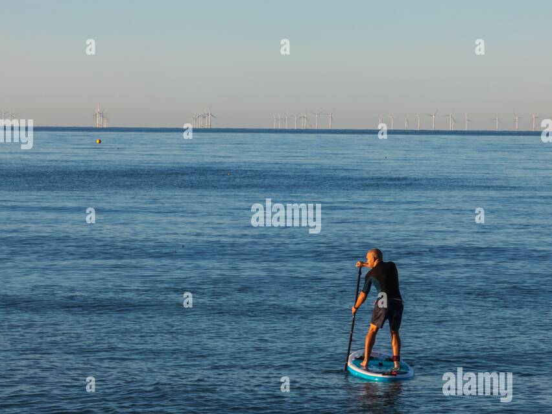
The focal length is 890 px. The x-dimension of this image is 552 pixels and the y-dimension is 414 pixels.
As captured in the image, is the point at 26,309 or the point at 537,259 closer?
the point at 26,309

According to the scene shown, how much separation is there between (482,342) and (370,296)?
7.39m

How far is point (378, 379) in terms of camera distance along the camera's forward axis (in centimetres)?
2148

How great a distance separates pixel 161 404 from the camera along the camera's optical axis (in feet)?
65.1

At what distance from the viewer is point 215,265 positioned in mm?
42109

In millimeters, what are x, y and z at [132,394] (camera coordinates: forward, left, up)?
(20567, 3354, -4391)

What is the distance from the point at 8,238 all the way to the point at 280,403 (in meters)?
35.5

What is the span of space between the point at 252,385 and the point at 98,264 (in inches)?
869

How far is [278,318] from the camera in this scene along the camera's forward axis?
29.3 metres

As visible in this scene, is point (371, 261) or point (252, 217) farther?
point (252, 217)

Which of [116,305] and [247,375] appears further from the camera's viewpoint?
[116,305]

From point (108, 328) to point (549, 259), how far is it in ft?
81.5

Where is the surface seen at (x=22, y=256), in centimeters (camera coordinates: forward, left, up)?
(4424, 1265, -248)

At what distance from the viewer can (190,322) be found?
2893cm

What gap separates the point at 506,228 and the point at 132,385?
1670 inches

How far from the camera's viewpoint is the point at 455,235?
54758 mm

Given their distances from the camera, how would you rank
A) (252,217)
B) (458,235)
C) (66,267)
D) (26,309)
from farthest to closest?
(252,217), (458,235), (66,267), (26,309)

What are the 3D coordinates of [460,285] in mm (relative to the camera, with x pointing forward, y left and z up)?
(36339, -7602, -3224)

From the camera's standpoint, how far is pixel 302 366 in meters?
23.2

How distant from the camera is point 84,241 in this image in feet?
166

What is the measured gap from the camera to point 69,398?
2028cm

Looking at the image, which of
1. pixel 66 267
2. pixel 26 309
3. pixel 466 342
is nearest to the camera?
pixel 466 342

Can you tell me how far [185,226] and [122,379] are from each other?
38.3 metres
